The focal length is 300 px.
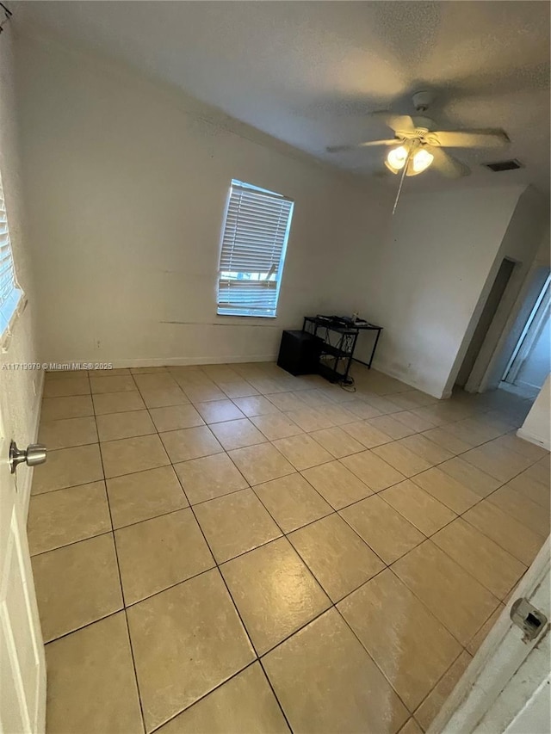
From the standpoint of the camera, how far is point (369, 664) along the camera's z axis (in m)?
1.21

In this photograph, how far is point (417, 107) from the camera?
2.10 m

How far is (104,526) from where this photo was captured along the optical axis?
5.12 feet

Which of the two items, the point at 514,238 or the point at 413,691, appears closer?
the point at 413,691

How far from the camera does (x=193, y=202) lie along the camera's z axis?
3109 mm

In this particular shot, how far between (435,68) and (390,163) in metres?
0.54

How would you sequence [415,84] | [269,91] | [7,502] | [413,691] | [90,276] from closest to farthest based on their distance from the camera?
[7,502] → [413,691] → [415,84] → [269,91] → [90,276]

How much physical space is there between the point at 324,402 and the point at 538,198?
3.45 m

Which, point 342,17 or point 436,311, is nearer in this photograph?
point 342,17

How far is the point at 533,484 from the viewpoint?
256cm

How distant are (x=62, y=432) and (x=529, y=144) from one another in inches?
168

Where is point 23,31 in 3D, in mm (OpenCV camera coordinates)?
(-1722, -2295, 2074)

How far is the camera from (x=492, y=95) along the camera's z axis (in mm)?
1936

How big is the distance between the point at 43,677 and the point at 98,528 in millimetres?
649

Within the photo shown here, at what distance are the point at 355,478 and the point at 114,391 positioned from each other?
223 centimetres

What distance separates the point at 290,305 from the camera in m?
4.22

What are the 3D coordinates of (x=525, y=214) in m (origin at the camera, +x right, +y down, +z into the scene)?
(2.97, -1.81, 3.61)

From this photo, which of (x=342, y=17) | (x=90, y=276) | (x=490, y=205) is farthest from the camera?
(x=490, y=205)

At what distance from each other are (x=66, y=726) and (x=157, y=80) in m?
3.78

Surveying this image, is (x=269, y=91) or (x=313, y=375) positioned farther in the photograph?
(x=313, y=375)

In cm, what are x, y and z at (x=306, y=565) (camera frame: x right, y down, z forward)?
(16, 101, 155)

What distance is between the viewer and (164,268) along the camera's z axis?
3188mm

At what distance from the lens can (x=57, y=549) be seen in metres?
1.41
